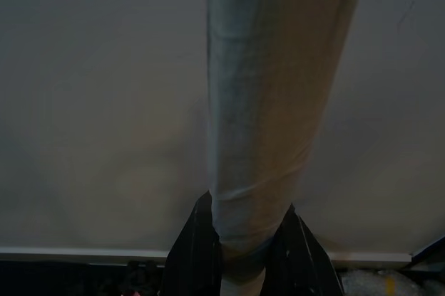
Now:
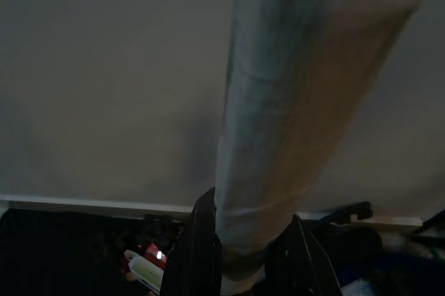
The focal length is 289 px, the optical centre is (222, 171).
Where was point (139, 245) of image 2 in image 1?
[122, 295]
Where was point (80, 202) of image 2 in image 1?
[59, 251]
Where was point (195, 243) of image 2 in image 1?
on the gripper
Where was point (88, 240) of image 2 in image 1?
[66, 291]
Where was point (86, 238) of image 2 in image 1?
[64, 290]
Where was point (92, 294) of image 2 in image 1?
out of view
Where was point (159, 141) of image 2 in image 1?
[142, 191]
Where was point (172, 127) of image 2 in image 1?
[156, 177]
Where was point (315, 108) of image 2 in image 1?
on the gripper
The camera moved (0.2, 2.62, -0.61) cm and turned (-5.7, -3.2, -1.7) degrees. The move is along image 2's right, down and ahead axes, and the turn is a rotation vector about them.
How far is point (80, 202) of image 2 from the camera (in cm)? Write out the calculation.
In image 1: (59, 251)
Lens distortion: small
With the camera's turn undone = (59, 251) rotated by (5.7, 3.2, 1.7) degrees = (81, 215)
Parallax in y = 215 − 202 = 13 px
Pixels from centre = 215 − 171 = 44 px
Depth = (focal length × move down − pixels from centre × move ahead) ÷ parallax = (289 × 2.62 − 44 × (-0.61)) ÷ 13 = (757.18 − (-26.84)) ÷ 13 = 784.02 ÷ 13 = 60.3 cm
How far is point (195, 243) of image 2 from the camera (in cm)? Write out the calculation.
In image 1: it moves with the camera, so can't triangulate
Depth ≈ 6.6 cm
